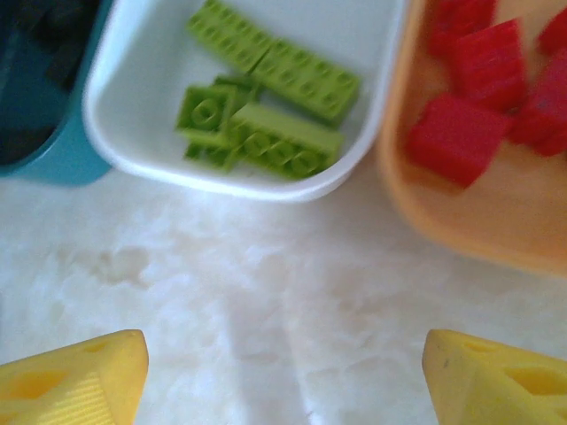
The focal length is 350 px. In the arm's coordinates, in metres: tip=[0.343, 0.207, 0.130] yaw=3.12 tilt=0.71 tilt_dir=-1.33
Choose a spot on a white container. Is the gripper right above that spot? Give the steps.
White container: pixel (146, 62)
Going straight down, the gripper lands at: (327, 321)
Error right in the picture ≈ -0.110 m
Error up in the picture ≈ 0.164 m
Picture right, in the arm's axes = (cos(yaw), sin(yaw)) = (cos(3.12), sin(3.12)) = (-1.000, 0.022)
Picture up, in the arm's axes = (-sin(yaw), cos(yaw)) = (-0.022, -1.000)
Move = error right * picture right + error up * picture up = -0.110 * (-1.000, 0.022) + 0.164 * (-0.022, -1.000) = (0.106, -0.166) m
Target = tip + move = (0.343, 0.207) + (0.106, -0.166) = (0.449, 0.041) m
Length of the move = sqrt(0.106^2 + (-0.166)^2) = 0.197 m
Lined up (within 0.02 m)? 0.197 >= 0.02, so no
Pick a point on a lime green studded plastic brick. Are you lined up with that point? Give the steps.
Lime green studded plastic brick: pixel (229, 34)
Going straight down, the gripper lands at: (327, 321)
Error right in the picture ≈ -0.057 m
Error up in the picture ≈ 0.186 m
Picture right, in the arm's axes = (cos(yaw), sin(yaw)) = (cos(3.12), sin(3.12)) = (-1.000, 0.022)
Picture up, in the arm's axes = (-sin(yaw), cos(yaw)) = (-0.022, -1.000)
Move = error right * picture right + error up * picture up = -0.057 * (-1.000, 0.022) + 0.186 * (-0.022, -1.000) = (0.053, -0.187) m
Target = tip + move = (0.343, 0.207) + (0.053, -0.187) = (0.396, 0.020) m
Length of the move = sqrt(0.053^2 + (-0.187)^2) = 0.194 m
Lined up (within 0.02 m)? 0.194 >= 0.02, so no
